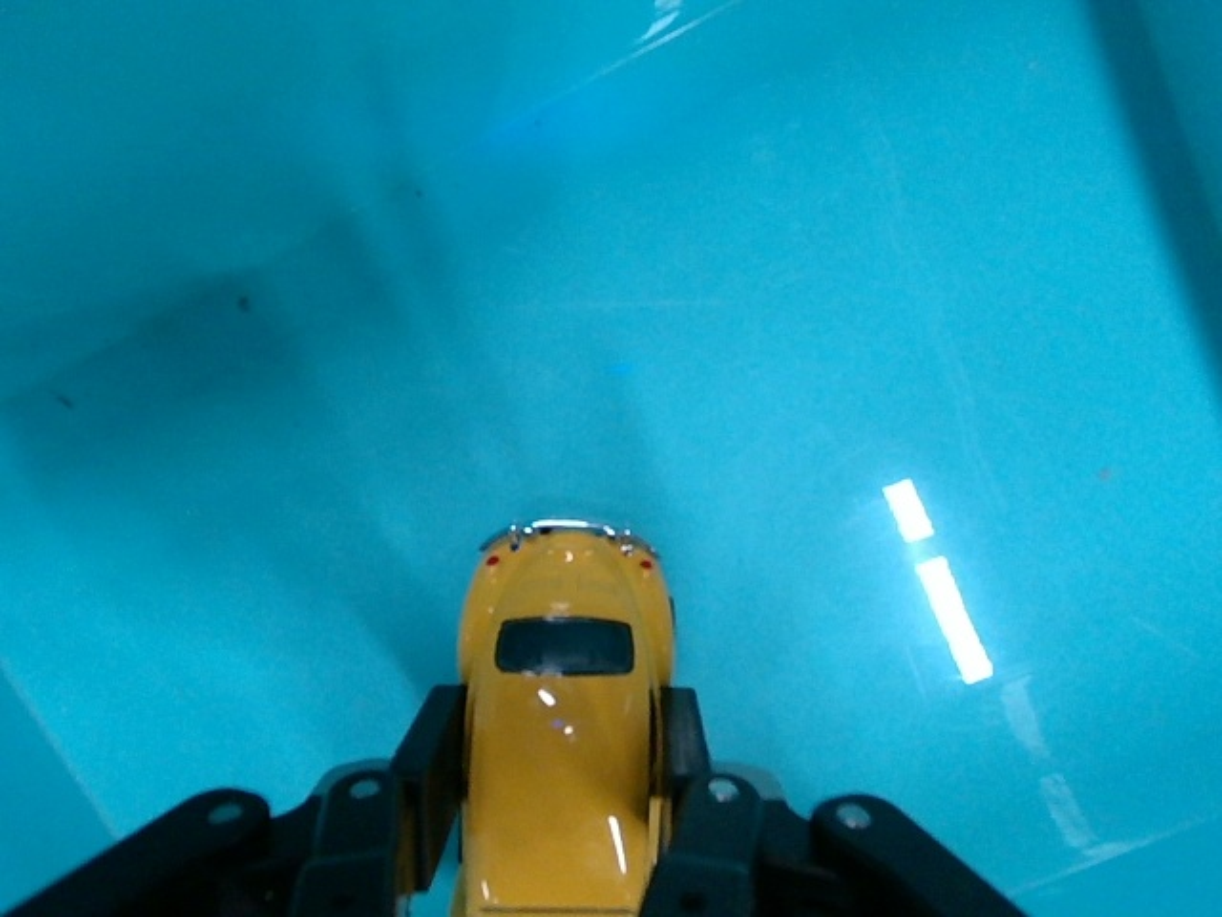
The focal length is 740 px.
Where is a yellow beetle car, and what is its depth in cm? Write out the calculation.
Pixel: (566, 635)
Edges: (467, 717), (659, 721)
Size in the image = √((659 - 467)² + (721 - 717)²) = 192 px
Physical size ≈ 3.8 cm
Distance from the camera = focal length × physical size / size in the image = 740 × 3.8 / 192 = 14.6 cm
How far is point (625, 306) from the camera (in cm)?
16.3
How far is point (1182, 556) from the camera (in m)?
0.169
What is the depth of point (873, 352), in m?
0.163
